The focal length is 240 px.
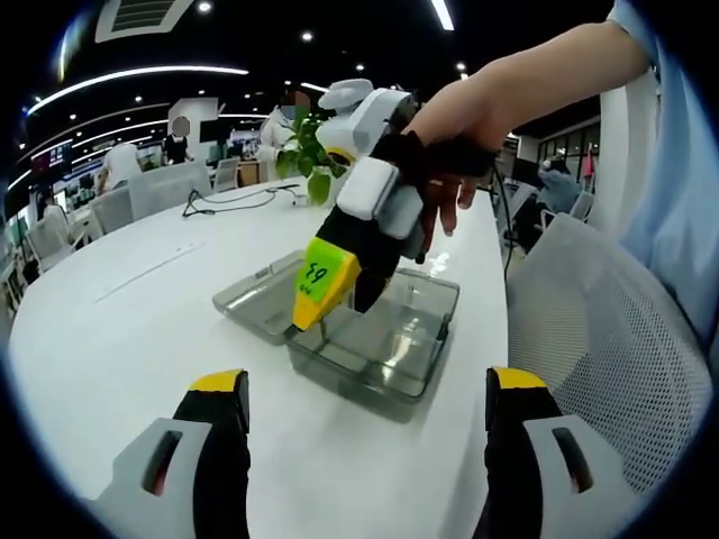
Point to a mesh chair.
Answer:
(629, 372)

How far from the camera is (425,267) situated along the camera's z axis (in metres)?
0.392

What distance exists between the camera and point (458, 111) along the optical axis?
11.9 cm

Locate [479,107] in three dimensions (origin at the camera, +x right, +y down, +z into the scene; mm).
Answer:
(74, -105, 115)

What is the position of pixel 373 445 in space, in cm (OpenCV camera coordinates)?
(0.6, 12.9, 13.7)

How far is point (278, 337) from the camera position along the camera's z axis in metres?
0.180

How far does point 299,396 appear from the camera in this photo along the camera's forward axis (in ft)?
0.557

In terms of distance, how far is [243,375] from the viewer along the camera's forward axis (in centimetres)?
9.3

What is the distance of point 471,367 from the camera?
0.673 ft

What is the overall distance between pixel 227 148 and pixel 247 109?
5.990 ft

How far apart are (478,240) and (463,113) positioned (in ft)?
1.552

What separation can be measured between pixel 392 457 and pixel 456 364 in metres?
0.116

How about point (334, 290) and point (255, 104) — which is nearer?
point (334, 290)

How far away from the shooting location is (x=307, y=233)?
0.500m

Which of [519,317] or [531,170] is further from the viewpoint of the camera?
[531,170]

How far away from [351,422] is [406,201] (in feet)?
0.534

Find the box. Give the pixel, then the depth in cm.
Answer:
(382, 372), 20.0 cm

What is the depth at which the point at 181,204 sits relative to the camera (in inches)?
30.80

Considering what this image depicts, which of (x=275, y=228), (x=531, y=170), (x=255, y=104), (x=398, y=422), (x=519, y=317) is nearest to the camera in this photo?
(x=398, y=422)
